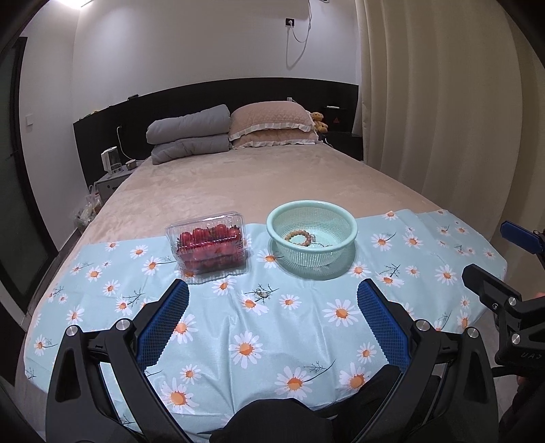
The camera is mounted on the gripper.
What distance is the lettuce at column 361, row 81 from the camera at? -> No lettuce in view, so I can't say.
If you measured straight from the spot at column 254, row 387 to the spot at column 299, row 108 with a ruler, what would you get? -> I get 1755 millimeters.
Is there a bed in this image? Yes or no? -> yes
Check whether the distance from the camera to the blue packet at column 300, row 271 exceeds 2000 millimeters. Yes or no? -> I can't tell, because I don't see any blue packet.
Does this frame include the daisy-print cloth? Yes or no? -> yes
